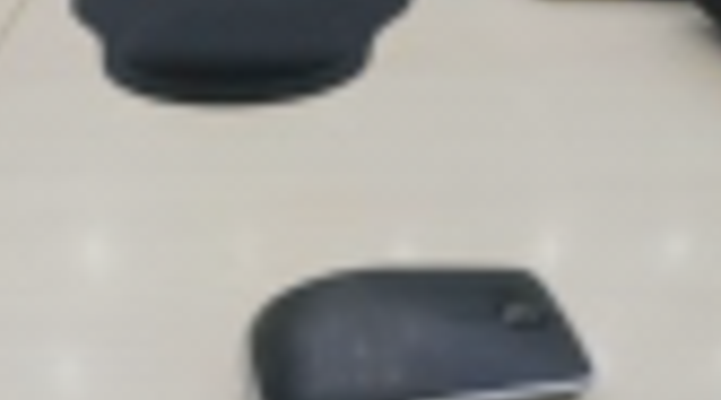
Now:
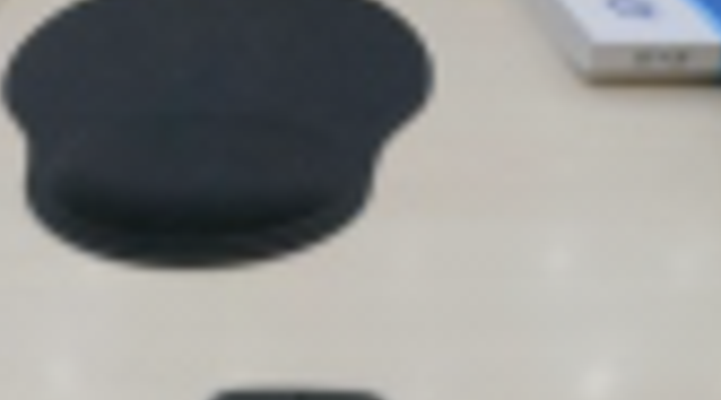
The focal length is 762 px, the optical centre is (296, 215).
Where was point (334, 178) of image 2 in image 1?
[341, 46]
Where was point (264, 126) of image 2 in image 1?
[286, 18]
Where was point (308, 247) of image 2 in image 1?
[324, 91]
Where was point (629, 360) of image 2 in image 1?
[571, 158]
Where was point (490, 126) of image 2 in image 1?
[459, 21]
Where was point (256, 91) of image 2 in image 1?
out of view
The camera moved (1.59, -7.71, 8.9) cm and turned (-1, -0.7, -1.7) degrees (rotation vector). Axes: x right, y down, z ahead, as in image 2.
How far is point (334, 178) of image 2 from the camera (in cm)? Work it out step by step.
Match in image 1: (341, 46)
Lens distortion: small
Without the rotation = (341, 46) rotated by (1, 0.7, 1.7) degrees = (356, 33)
Disparity in y = 33 - 178 = -145 px
Pixels from centre = 33 - 215 = -182 px
Depth = (focal length * move down - pixels from centre * move ahead) / disparity = (762 * (-7.71) - (-182) * 8.9) / (-145) = (-5875.02 - (-1619.8)) / (-145) = -4255.22 / (-145) = 29.3 cm
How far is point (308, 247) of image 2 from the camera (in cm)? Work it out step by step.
Match in image 1: (324, 91)
Lens distortion: small
Without the rotation = (324, 91) rotated by (1, 0.7, 1.7) degrees = (337, 78)
Disparity in y = 78 - 247 = -169 px
Pixels from centre = 78 - 215 = -137 px
Depth = (focal length * move down - pixels from centre * move ahead) / disparity = (762 * (-7.71) - (-137) * 8.9) / (-169) = (-5875.02 - (-1219.3)) / (-169) = -4655.72 / (-169) = 27.5 cm
